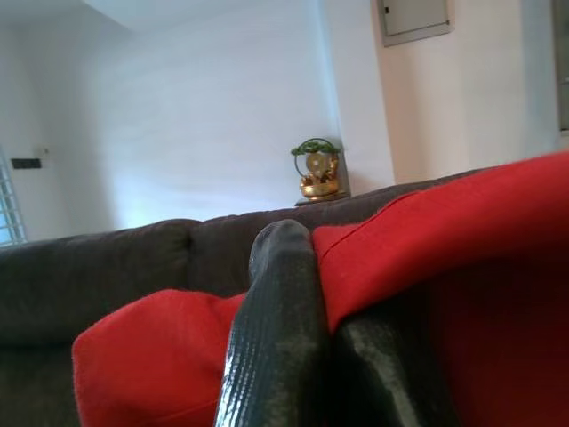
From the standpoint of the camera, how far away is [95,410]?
3.44 inches

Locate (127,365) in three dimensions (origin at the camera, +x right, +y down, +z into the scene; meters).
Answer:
(-0.039, 0.037, 0.087)

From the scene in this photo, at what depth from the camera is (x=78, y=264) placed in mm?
830

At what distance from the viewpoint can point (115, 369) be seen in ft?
0.29

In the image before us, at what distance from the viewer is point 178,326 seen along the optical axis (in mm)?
92

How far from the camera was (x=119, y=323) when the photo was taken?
9.7 cm

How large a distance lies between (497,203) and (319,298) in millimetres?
50

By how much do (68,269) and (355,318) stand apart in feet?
3.09

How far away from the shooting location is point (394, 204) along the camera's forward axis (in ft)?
0.24

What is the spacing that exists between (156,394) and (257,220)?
0.64 m

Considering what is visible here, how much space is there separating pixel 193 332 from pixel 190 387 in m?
0.01

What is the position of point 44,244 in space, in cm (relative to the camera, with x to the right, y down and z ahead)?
(-59.6, 7.6, 87.8)

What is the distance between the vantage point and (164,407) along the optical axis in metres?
0.08

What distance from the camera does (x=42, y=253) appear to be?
86.1 cm

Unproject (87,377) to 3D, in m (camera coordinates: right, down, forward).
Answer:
(-0.050, 0.041, 0.090)

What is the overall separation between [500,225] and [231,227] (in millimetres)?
682

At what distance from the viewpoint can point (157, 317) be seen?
9.6 cm
